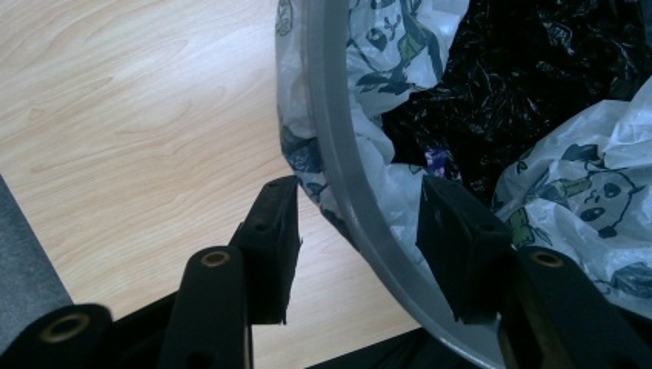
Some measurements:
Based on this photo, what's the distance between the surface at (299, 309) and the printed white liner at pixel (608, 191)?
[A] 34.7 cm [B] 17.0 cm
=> A
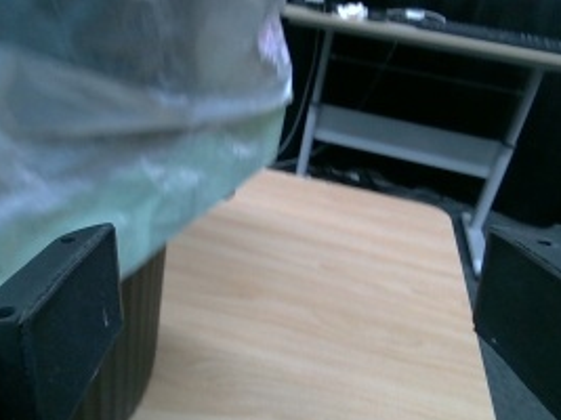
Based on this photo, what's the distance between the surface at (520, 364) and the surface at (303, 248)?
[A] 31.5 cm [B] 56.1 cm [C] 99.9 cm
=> A
